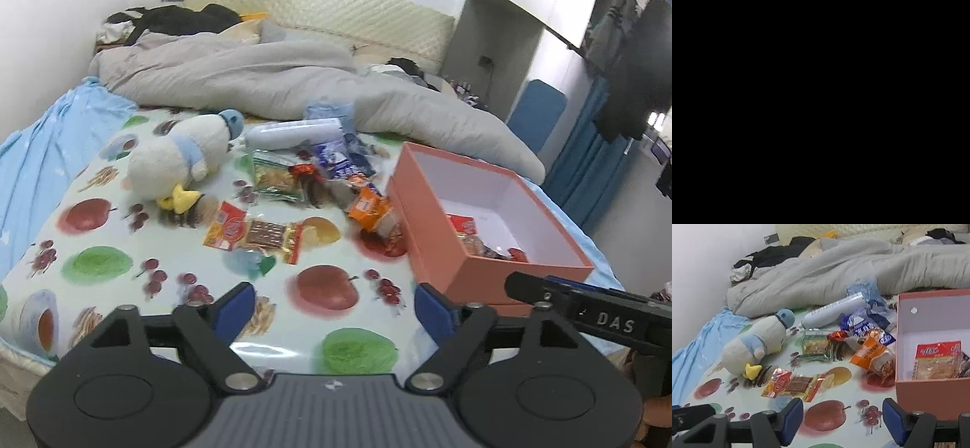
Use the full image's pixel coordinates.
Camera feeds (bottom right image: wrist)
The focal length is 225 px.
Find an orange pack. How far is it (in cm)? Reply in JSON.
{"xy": [872, 352], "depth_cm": 49.0}
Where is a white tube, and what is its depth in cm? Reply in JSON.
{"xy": [833, 310], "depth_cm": 71.3}
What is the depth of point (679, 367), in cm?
73.5
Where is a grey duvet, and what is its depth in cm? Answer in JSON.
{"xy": [869, 268], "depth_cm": 83.9}
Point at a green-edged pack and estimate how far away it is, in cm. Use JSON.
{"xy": [816, 346], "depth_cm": 62.7}
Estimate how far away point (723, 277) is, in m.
1.816
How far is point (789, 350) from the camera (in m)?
0.675
